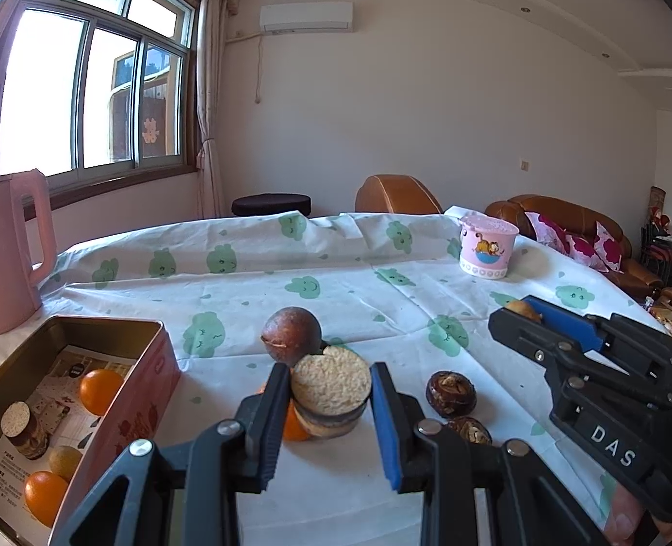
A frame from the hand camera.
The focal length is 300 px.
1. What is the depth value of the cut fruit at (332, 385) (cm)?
10.9 centimetres
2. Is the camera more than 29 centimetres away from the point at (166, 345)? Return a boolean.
false
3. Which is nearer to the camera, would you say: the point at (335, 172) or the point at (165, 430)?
the point at (165, 430)
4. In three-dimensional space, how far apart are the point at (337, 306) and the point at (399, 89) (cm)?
249.6 centimetres
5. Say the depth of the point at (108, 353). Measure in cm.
20.8 centimetres
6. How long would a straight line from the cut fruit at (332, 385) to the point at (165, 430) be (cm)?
13.6 centimetres
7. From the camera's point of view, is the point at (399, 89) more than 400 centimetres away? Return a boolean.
false
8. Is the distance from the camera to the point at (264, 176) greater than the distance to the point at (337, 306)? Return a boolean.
true
